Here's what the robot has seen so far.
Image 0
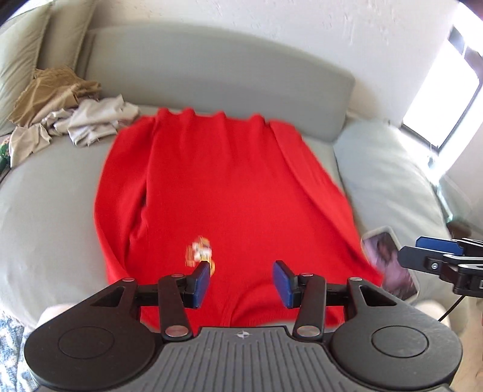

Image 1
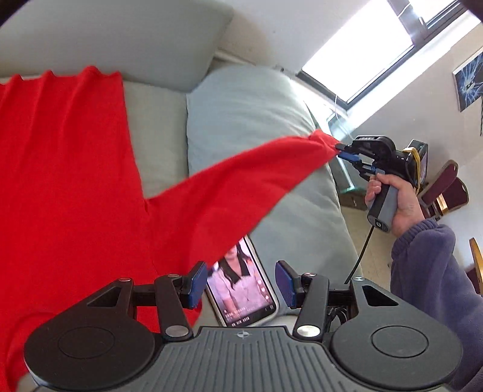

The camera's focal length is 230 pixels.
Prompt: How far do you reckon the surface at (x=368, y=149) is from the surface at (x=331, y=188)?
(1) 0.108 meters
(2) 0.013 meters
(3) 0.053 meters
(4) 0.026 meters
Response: 1

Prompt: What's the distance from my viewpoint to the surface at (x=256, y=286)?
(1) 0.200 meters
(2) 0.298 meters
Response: 2

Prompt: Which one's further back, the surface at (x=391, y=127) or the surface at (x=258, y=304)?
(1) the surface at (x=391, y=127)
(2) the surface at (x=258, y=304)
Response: 1

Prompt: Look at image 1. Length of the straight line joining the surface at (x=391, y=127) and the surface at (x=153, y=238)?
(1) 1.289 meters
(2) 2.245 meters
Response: 1

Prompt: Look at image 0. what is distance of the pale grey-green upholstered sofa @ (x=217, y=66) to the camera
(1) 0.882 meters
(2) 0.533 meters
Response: 2

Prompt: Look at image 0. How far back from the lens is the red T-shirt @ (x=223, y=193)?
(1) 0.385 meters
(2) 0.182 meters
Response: 1

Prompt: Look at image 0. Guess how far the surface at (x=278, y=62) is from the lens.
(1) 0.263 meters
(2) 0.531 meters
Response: 2

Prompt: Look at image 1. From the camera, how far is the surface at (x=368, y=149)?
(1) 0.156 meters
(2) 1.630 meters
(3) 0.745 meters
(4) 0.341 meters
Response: 4

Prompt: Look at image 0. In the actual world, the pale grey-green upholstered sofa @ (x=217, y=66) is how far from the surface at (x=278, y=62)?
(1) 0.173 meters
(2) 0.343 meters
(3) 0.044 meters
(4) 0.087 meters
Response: 1

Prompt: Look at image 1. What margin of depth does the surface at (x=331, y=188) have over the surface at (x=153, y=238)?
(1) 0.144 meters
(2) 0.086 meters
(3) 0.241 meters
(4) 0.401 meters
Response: 1

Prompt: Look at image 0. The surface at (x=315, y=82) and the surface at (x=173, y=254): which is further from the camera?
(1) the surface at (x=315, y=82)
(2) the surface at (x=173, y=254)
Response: 1

